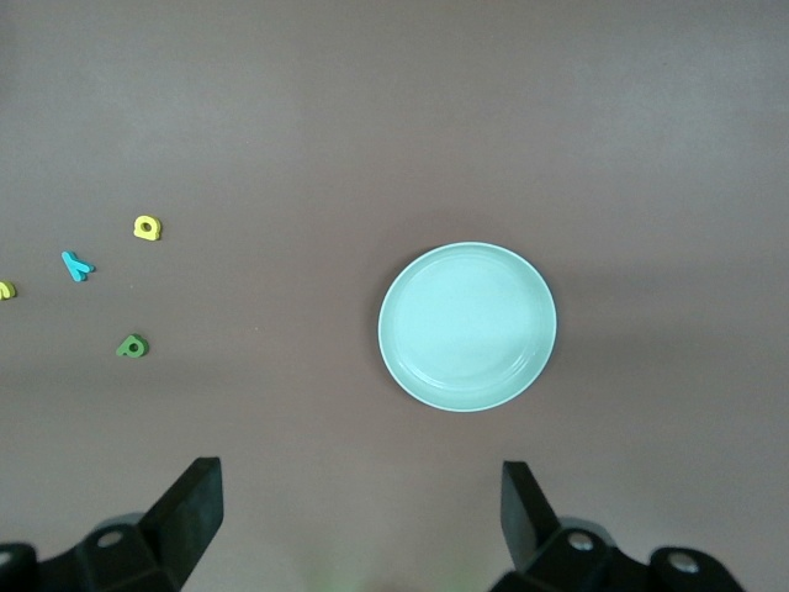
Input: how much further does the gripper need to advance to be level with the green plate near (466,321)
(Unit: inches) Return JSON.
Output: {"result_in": 14.9}
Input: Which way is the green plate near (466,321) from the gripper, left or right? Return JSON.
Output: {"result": "right"}
